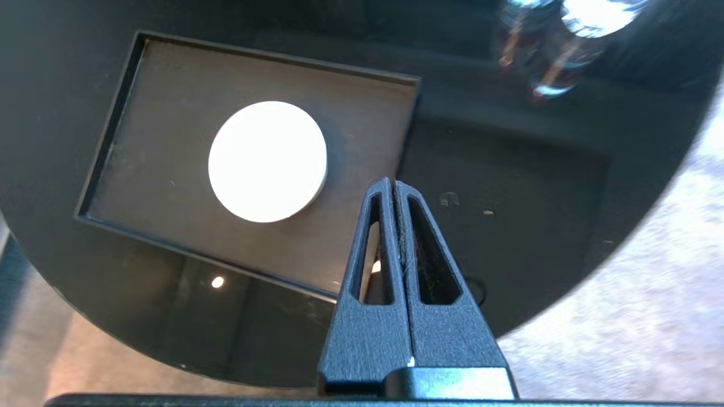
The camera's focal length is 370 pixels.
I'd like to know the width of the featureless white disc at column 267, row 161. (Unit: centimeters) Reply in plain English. The featureless white disc at column 267, row 161 measures 13.0 cm across.
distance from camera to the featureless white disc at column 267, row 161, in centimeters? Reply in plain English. The featureless white disc at column 267, row 161 is at a depth of 38.1 cm.
